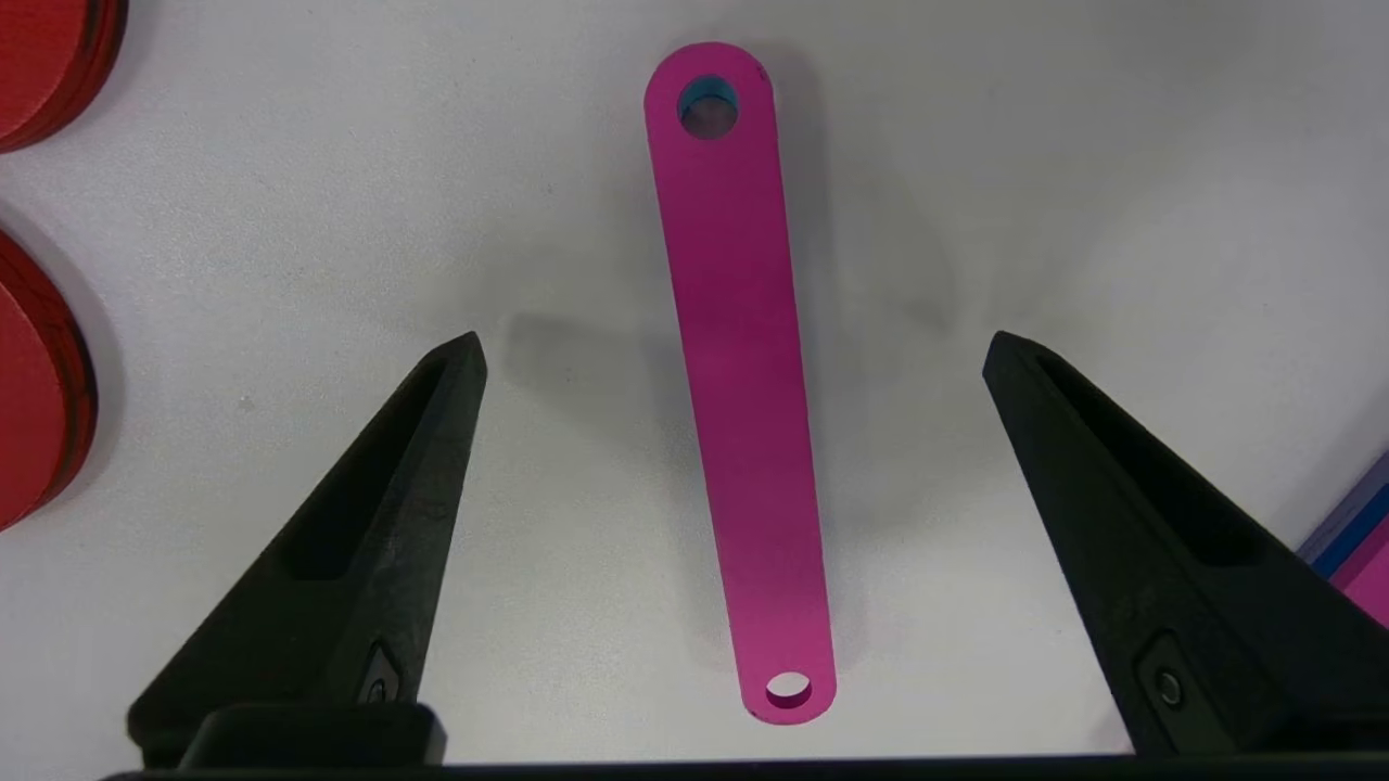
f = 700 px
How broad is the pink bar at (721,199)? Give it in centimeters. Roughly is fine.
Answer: 2 cm wide.
